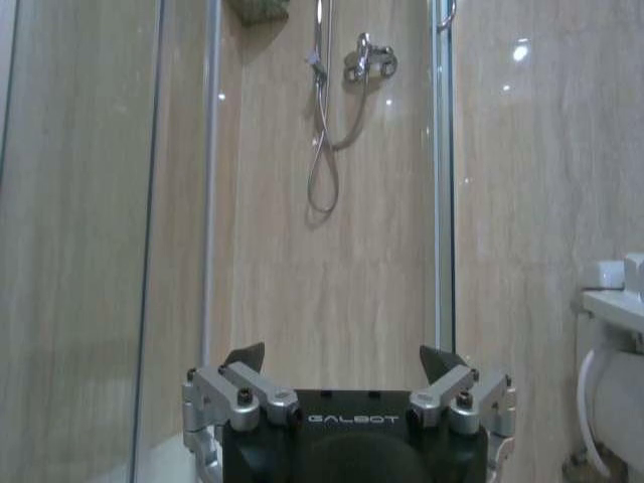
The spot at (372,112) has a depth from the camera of 1.34m.
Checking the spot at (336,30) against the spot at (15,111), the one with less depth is the spot at (15,111).
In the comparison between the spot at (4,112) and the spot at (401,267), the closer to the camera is the spot at (4,112).
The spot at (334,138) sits 1.37m from the camera.
